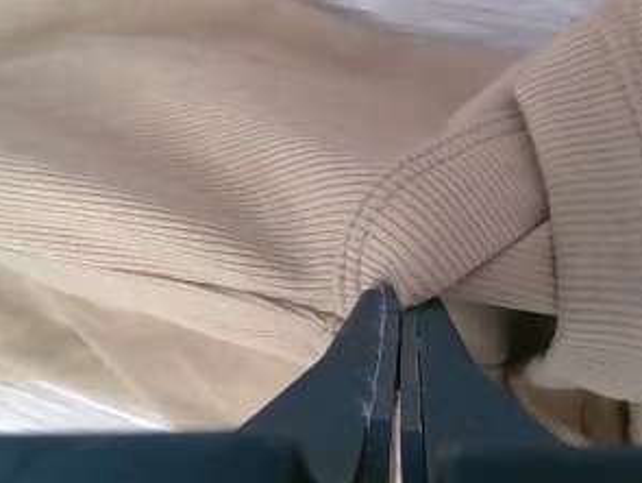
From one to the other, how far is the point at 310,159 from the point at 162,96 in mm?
53

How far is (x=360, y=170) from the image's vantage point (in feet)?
0.591

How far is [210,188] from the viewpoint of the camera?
0.204 metres

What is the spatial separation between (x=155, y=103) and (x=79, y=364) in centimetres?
13.1

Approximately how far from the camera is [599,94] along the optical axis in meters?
0.147

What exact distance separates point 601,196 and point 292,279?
7.2 centimetres

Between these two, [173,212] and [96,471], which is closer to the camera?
[96,471]

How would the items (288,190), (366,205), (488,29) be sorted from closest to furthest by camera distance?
(366,205) → (288,190) → (488,29)

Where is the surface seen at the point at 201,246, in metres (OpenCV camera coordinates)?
(-0.027, 0.001, 0.198)

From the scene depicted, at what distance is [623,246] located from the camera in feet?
0.461

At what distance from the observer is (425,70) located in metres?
0.238

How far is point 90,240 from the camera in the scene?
214 millimetres

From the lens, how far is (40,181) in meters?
0.219

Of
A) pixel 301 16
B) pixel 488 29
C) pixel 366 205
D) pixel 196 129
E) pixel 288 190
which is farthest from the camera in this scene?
pixel 301 16

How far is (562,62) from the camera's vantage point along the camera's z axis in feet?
0.494

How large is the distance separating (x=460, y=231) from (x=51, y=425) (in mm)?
270

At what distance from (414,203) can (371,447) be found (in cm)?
7.0

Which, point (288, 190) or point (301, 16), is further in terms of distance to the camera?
point (301, 16)

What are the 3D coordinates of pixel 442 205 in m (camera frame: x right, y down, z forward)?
(0.021, -0.006, 0.144)

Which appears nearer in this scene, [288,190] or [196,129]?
[288,190]

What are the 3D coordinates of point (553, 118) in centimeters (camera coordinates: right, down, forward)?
(4.2, -2.2, 14.8)

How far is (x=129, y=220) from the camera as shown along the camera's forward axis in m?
0.207

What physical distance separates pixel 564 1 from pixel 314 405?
0.169m
